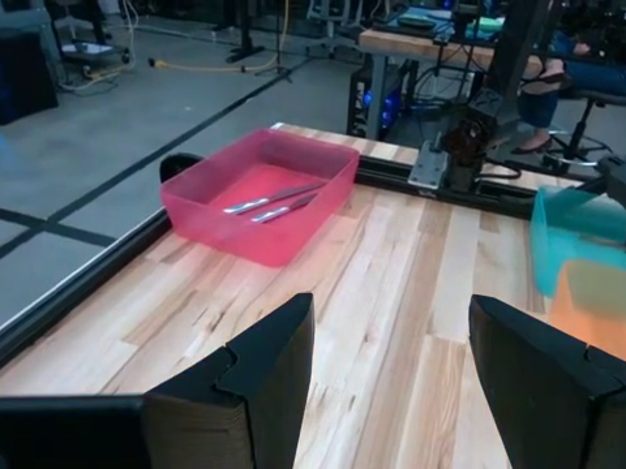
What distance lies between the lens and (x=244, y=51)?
4.297 meters

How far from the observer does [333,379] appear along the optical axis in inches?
15.60

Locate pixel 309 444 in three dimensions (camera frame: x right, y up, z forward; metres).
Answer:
(-0.002, -0.173, 0.345)

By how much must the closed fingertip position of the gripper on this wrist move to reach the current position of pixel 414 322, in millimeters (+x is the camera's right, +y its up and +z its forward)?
(91, -77, 349)

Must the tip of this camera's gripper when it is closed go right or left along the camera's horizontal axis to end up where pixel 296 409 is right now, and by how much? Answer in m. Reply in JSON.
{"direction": "left", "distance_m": 0.024}

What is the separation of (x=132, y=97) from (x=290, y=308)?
12.000 ft

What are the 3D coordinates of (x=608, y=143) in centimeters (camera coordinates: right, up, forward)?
(209.1, 64.3, 279.3)

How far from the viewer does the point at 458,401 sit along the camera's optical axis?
37.6 centimetres

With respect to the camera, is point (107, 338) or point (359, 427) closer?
point (359, 427)

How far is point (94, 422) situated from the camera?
37 mm

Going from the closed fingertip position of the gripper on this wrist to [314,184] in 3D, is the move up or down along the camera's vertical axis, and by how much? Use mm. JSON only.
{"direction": "up", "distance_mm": 101}

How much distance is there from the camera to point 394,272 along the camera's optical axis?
52.5cm

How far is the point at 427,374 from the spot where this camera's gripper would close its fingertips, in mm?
329

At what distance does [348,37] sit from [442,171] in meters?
4.053

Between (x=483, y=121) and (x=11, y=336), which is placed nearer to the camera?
(x=11, y=336)

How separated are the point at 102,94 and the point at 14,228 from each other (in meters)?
1.743

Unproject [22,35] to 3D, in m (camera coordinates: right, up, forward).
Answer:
(-1.768, 1.219, 2.758)

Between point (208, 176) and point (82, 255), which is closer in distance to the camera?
point (208, 176)

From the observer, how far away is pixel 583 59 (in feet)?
5.678

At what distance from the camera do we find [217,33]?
474.6 centimetres

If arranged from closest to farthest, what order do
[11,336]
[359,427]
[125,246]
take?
[359,427] → [11,336] → [125,246]

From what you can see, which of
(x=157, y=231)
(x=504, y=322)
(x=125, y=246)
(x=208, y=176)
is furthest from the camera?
(x=208, y=176)

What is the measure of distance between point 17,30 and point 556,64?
121.09 inches

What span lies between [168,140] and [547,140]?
2.236 meters

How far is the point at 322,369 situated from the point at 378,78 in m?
1.771

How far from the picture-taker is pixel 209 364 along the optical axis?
0.070 metres

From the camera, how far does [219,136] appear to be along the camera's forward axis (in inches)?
110.48
